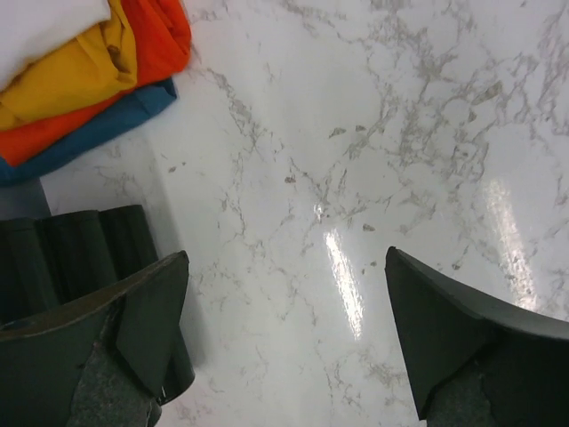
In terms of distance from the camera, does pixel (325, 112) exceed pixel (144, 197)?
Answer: no
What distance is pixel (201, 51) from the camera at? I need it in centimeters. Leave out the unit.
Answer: 34.0
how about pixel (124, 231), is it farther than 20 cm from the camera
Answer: yes
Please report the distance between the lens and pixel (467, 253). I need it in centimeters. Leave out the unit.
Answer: 30.0
